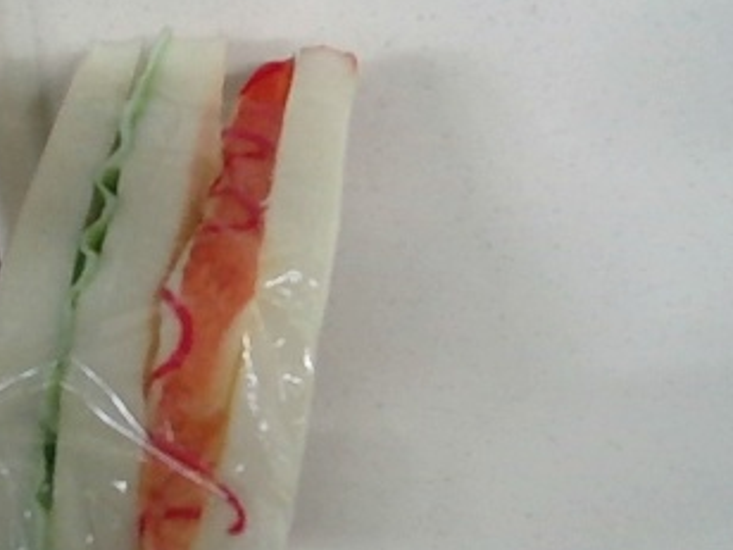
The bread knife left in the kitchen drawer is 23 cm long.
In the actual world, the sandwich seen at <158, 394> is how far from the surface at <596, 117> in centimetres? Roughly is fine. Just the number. 12
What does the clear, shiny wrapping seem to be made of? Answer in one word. Plastic
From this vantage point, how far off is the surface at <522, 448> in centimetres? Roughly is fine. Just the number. 23
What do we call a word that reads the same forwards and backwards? A word that reads the same both ways is called a palindrome.
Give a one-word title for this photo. Lunch
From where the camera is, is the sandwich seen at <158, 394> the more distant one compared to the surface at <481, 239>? no
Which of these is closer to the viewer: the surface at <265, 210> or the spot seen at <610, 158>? surface at <265, 210>
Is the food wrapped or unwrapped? The food is wrapped in a clear covering.
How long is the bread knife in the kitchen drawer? 23 cm long
